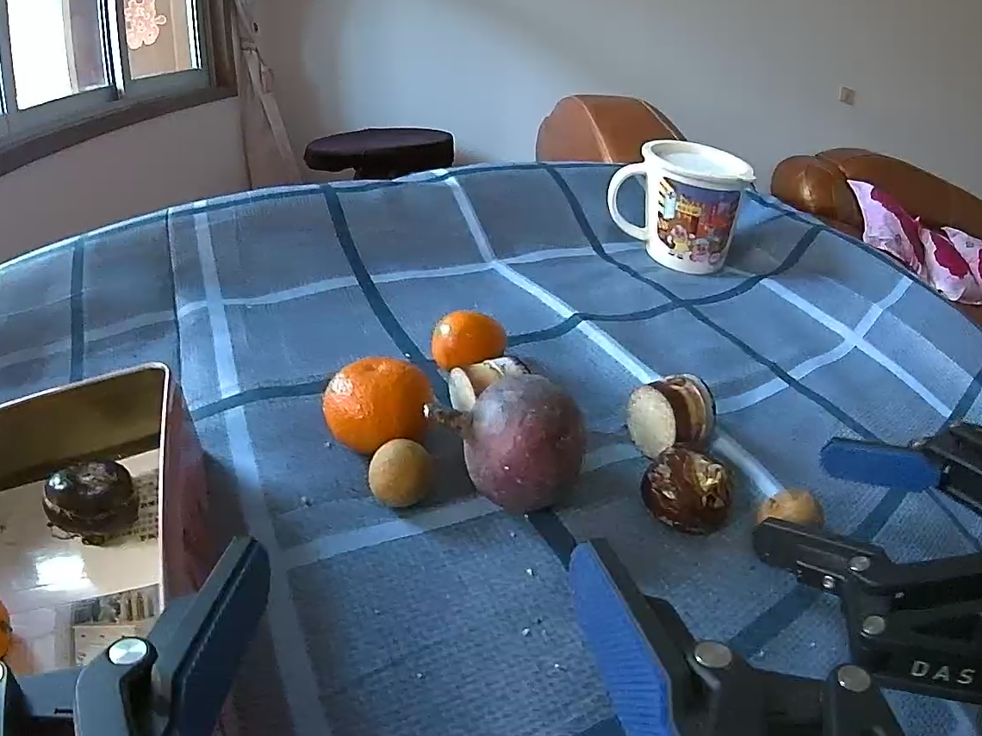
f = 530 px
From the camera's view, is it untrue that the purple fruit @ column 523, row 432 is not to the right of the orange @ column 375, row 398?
yes
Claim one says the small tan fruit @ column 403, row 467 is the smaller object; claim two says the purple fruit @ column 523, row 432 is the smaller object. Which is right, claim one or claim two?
claim one
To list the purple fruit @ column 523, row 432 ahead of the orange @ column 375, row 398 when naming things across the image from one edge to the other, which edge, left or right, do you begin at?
right
